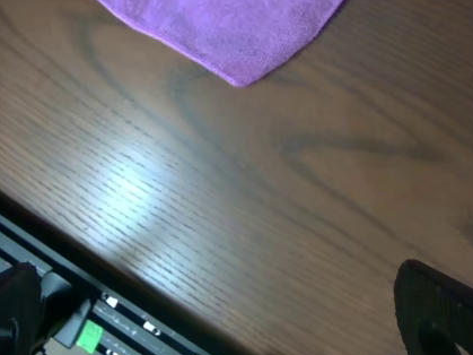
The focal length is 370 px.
Input: Looking at the image, is the purple cloth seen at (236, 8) situated on the gripper's left or right?
Output: right
Input: Give the along-axis distance from the fingertip plane to the purple cloth. Measure in inches. Just the number.
Output: 8.6
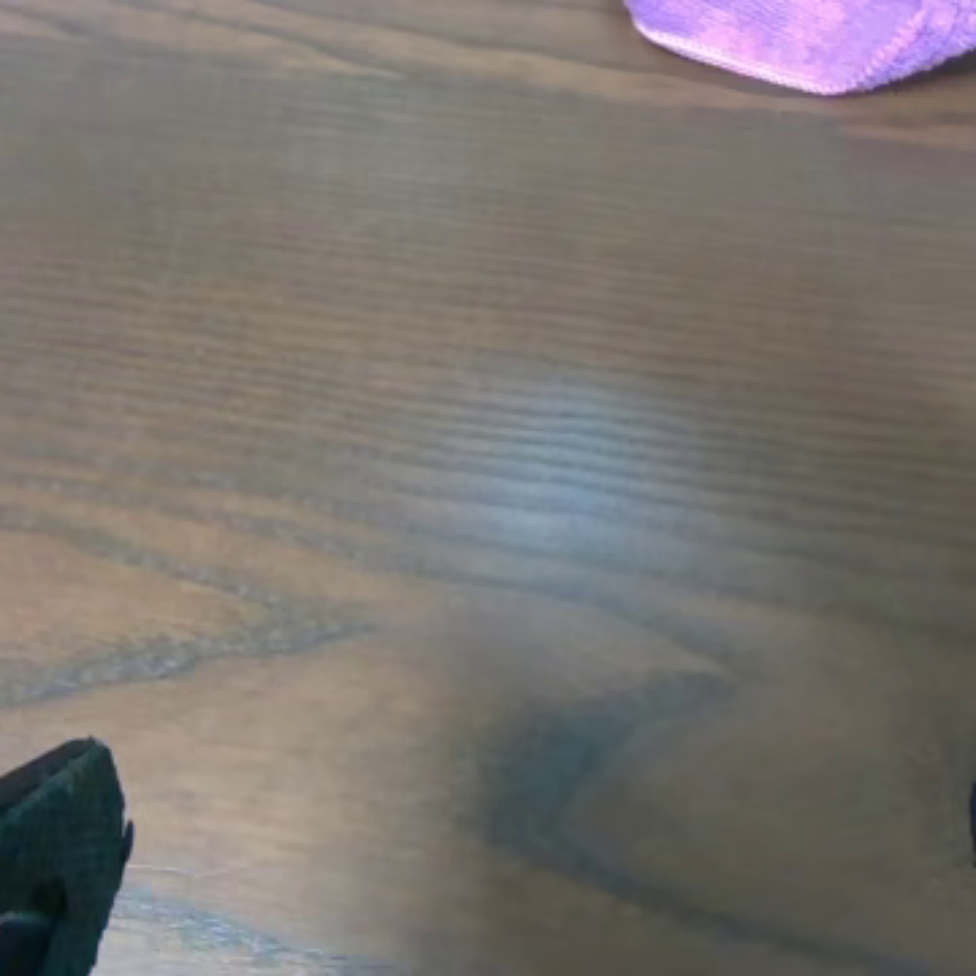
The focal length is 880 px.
Input: Looking at the image, is the purple cloth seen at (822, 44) situated on the gripper's left or right?
Output: right
Input: Give the along-axis distance from the fingertip plane to the purple cloth. Measure in inches. Just the number.
Output: 9.4
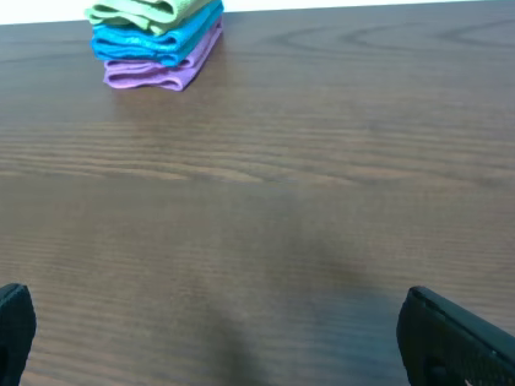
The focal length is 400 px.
Input: Looking at the image, is the purple cloth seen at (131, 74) situated on the gripper's left or right?
Output: left
Input: Give the along-axis distance from the fingertip plane to the purple cloth. Measure in inches. Just the number.
Output: 14.9
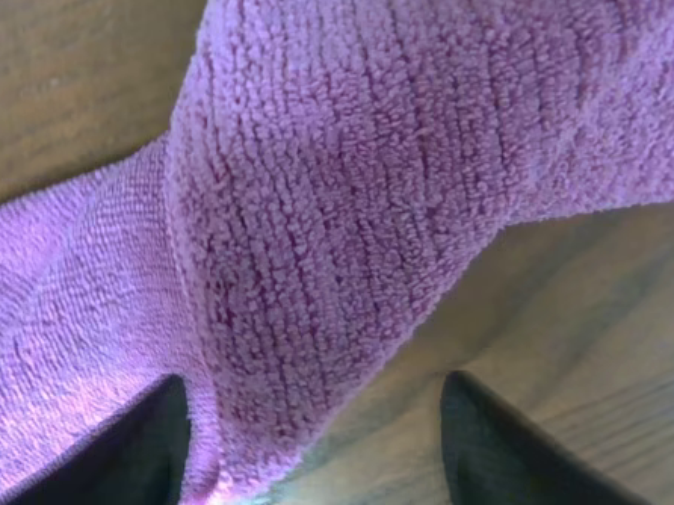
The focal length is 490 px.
Input: Looking at the image, is the purple cloth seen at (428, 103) situated on the gripper's left or right?
Output: right
Input: Give the along-axis distance from the fingertip plane to the purple cloth. Measure in inches. Just the number.
Output: 1.3
